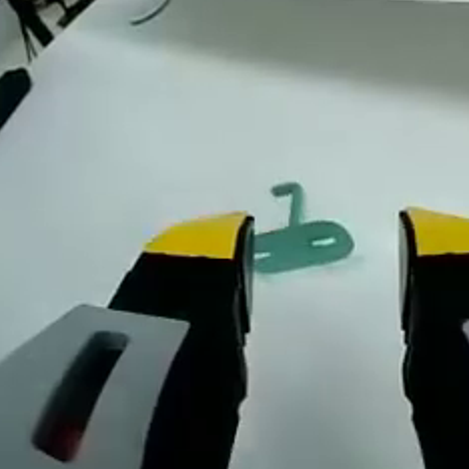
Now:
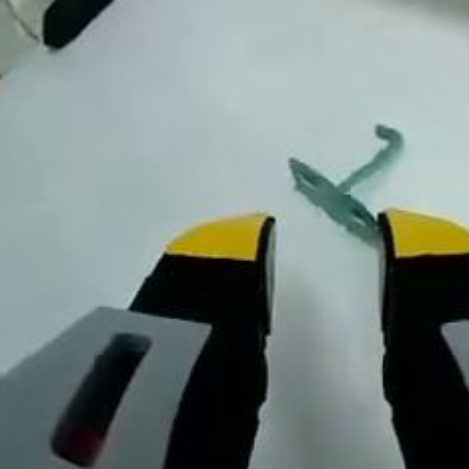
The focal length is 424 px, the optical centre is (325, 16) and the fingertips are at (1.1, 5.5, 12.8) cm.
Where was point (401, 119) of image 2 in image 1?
[310, 174]
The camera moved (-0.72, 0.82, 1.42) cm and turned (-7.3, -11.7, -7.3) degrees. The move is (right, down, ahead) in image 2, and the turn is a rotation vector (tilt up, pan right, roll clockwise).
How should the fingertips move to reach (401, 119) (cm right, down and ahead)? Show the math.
In image 1: (310, 174)
Lens distortion: too large to triangulate
Estimated depth ≈ 16.8 cm
Right of the camera = (x - centre x) · depth / focal length = (401 - 325) · 16.8 / 424 = 3.0 cm
Down from the camera = (y - centre y) · depth / focal length = (119 - 16) · 16.8 / 424 = 4.1 cm
From the fingertips = (right, down, depth) - fingertips = (3.0, 4.1, 16.8) - (1.1, 5.5, 12.8) = (1.9, -1.4, 4.0) cm
Would the fingertips close on that exact spot? no
